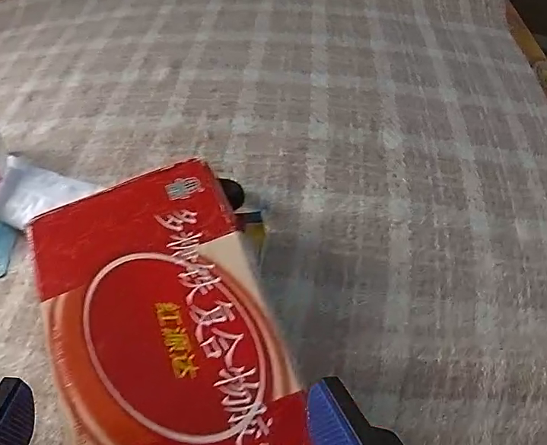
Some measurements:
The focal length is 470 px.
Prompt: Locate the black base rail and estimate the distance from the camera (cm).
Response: Not in frame.

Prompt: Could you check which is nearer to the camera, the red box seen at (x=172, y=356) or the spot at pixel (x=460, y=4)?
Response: red box seen at (x=172, y=356)

